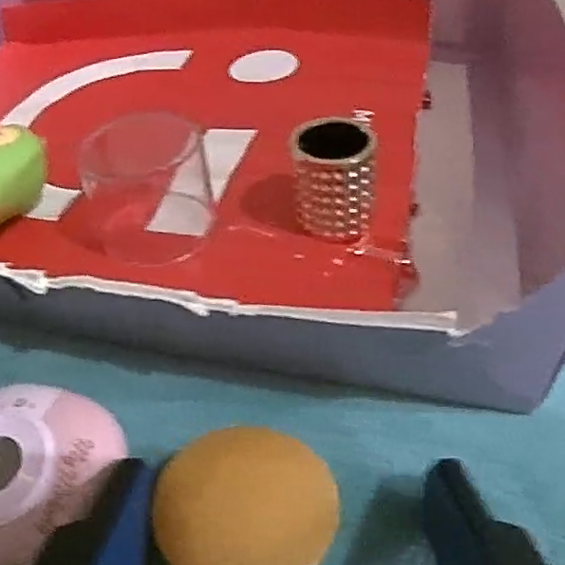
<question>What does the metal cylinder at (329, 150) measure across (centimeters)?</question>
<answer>2.2 cm</answer>
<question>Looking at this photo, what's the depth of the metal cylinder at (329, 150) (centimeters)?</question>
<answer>17.0 cm</answer>
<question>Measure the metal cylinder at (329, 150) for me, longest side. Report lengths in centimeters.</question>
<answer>3.8 cm</answer>
